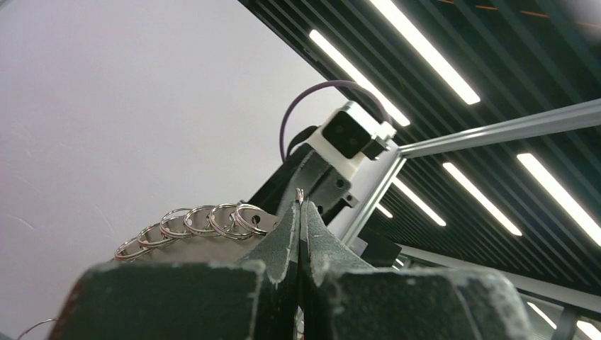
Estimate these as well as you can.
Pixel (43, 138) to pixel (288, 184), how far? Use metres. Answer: Around 0.730 m.
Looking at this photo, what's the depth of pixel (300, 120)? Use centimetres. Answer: Somewhere near 90.8 cm.
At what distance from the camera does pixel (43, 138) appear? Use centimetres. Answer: Estimated at 70.1 cm.
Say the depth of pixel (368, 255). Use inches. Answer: Around 40.0 in.
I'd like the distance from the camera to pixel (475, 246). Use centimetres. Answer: It's about 396.9 cm away.
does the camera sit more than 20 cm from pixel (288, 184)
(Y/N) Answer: Y
